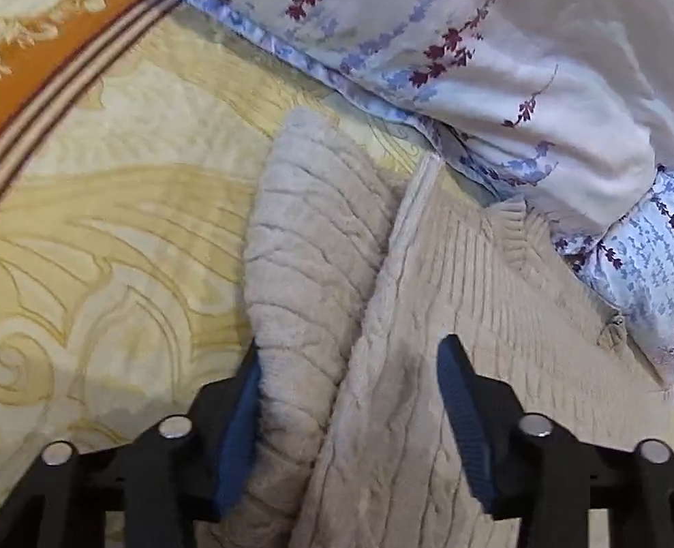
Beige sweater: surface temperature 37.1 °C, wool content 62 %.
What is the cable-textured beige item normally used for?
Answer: It is normally worn on the upper body to keep warm.
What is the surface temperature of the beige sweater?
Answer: 37.1 °C
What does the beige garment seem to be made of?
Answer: Knitted yarn
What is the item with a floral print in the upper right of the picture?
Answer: It is a piece of white fabric bedding, such as a pillow or quilt, with blue and dark red floral sprigs.
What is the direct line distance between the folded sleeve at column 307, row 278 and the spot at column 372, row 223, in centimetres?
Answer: Roughly 3.6 cm.
